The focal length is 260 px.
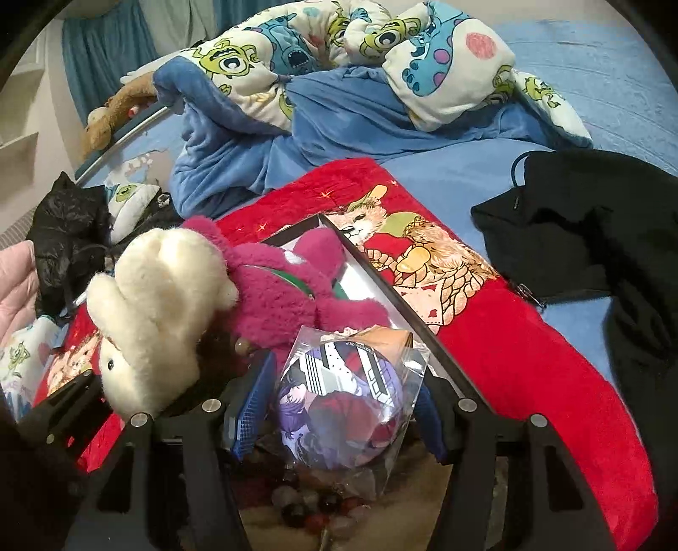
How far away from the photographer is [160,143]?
837 millimetres

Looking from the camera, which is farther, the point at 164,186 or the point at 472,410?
the point at 164,186

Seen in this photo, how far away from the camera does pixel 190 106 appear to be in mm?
482

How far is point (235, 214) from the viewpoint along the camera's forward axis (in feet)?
1.680

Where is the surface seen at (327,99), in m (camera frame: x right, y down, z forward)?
(-0.026, -0.488, 0.551)

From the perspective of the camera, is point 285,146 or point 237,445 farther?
point 285,146

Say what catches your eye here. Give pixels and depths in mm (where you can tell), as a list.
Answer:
- black bag (64, 229)
- magenta plush toy (293, 293): 147 mm
- clear bag (343, 407)
- red blanket (509, 360): 131 mm
- cartoon-print duvet (339, 64): 660 mm

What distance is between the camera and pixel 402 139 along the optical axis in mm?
560

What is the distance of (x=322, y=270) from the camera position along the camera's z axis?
8.75 inches

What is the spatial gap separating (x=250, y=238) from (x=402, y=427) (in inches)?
14.79

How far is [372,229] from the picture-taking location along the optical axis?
0.961ft

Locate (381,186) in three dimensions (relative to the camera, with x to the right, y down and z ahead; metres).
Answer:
(0.065, -0.151, 0.367)

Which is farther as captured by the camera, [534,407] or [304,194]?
[304,194]

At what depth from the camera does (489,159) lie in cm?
39.7

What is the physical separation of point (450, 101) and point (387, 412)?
64.6cm

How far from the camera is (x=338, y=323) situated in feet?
0.499

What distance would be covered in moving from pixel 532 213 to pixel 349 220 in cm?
22.7
